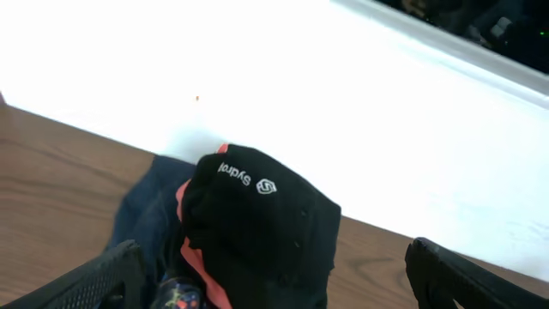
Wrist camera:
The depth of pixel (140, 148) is 21.3 inches.
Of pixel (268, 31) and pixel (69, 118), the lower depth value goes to pixel (268, 31).
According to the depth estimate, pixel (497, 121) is 15.3 inches from the camera.
